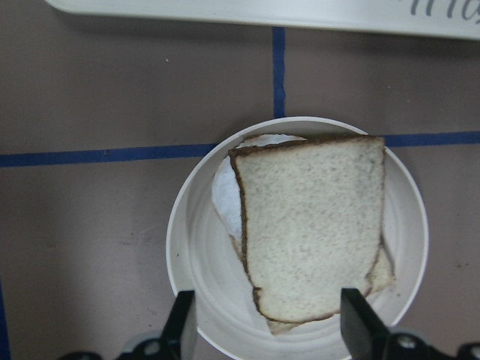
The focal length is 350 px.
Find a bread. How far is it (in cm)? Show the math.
Pixel: (312, 193)
Opposite edges: (242, 238), (381, 221)
Size in the image = sqrt((381 - 242)^2 + (238 - 221)^2) = 140 px
Actual size: about 10.1 cm
Depth = focal length * actual size / size in the image = 350 * 10.1 / 140 = 25.2 cm
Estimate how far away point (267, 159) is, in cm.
22.5
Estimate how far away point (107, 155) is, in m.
0.28
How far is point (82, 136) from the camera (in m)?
0.27
